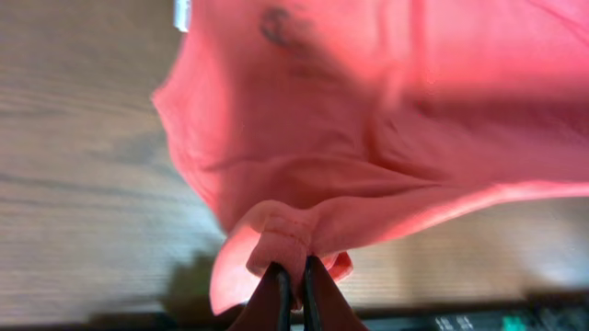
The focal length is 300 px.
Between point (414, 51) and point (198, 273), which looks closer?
point (198, 273)

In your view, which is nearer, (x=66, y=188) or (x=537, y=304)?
(x=66, y=188)

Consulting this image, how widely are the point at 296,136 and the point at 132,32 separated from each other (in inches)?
7.18

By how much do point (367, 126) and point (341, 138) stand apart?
0.108 feet

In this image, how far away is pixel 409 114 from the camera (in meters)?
0.330

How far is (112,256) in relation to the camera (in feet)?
0.933

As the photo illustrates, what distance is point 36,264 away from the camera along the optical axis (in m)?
0.273

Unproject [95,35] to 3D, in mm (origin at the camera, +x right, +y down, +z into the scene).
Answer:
(-185, -120, 270)

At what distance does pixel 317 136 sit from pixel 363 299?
19.1 centimetres

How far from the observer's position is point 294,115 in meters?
0.306

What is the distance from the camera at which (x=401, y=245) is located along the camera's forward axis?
341 millimetres

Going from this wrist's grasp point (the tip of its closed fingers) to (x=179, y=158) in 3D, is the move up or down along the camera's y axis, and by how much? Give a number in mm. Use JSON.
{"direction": "up", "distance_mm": 41}

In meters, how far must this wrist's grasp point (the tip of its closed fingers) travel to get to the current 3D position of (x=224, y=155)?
0.219

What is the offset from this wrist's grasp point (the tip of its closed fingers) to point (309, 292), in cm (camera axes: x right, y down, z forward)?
(0.4, -0.4, -2.4)

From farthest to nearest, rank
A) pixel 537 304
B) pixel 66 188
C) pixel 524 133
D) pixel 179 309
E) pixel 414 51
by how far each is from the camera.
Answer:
pixel 537 304
pixel 524 133
pixel 414 51
pixel 179 309
pixel 66 188

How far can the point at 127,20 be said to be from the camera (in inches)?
10.81

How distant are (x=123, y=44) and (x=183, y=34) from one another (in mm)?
55

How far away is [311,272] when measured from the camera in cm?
8.0

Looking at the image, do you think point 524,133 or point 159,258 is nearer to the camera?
point 159,258

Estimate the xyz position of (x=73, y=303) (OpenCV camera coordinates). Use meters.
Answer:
(-0.213, 0.131, 0.281)

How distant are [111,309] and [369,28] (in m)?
0.383

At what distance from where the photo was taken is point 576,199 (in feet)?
1.261

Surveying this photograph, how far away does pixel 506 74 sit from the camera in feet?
1.128

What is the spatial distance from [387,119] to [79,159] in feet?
1.008

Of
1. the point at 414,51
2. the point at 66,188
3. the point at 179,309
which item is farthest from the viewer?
the point at 414,51

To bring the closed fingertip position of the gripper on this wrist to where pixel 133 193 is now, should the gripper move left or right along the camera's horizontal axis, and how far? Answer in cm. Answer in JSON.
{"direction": "left", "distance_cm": 15.5}

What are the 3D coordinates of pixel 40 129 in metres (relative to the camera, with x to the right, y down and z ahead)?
(-0.232, -0.034, 0.267)
